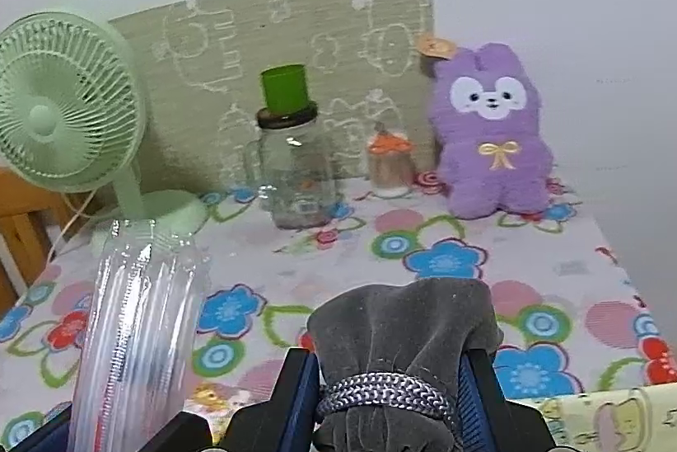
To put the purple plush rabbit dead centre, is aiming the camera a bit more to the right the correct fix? yes
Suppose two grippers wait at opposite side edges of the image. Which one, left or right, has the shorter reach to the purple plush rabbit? right
